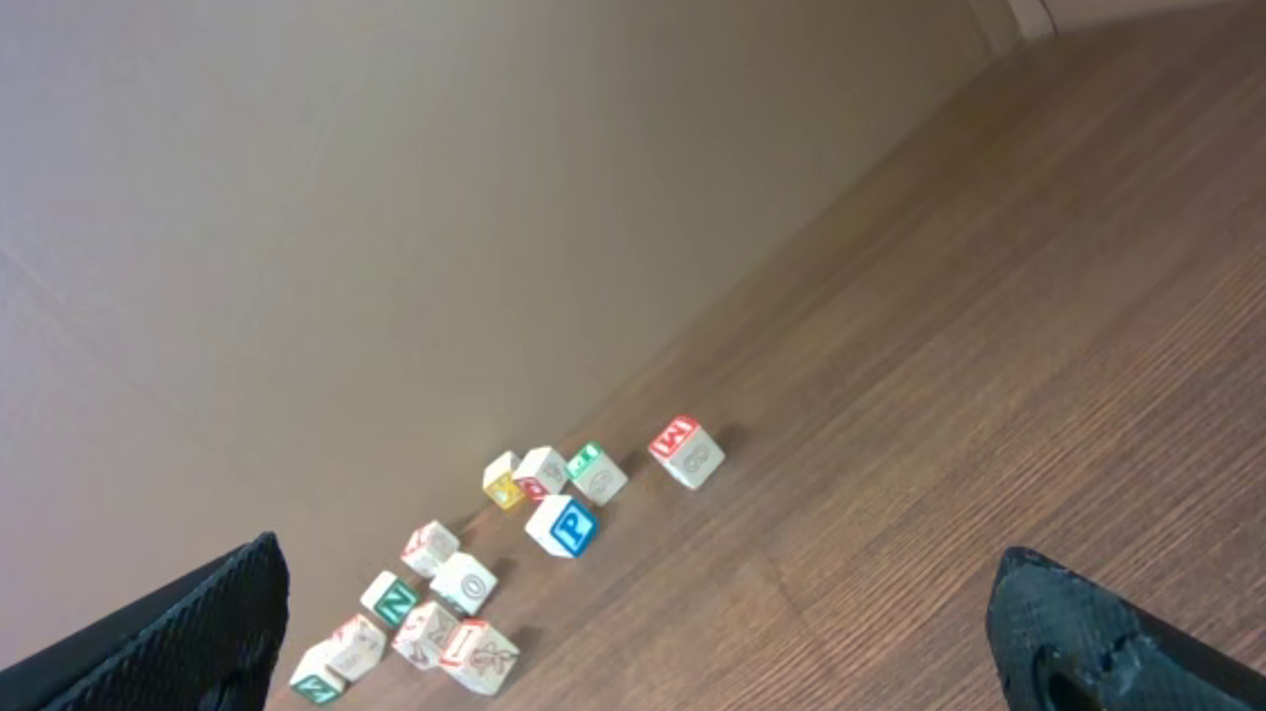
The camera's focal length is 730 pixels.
**Question:** camera to the blue-lettered cube located at [563, 525] distance pls
No need to be exact.
**Answer:** 0.49 m

**Question:** Looking at the blue-lettered cube located at [563, 525], how wide is it? No need to be exact.
**Answer:** 0.04 m

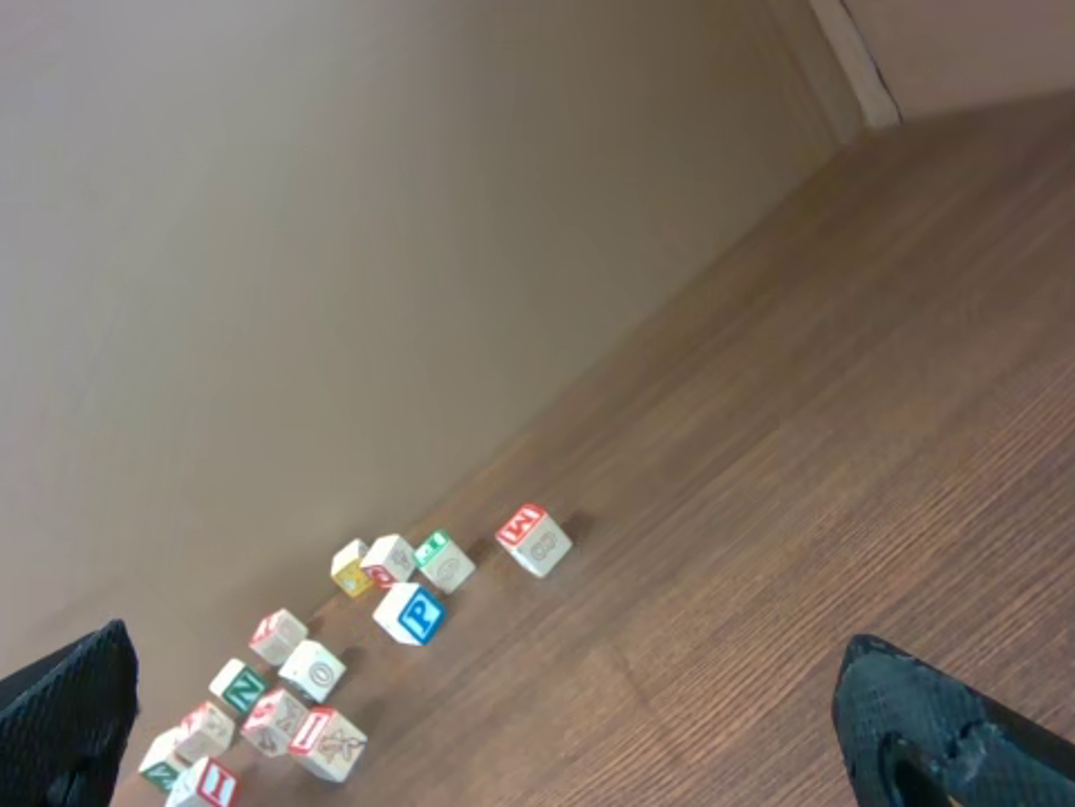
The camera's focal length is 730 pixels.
**Question:** camera to the blue-lettered cube located at [410, 608] distance pls
No need to be exact.
**Answer:** 0.49 m

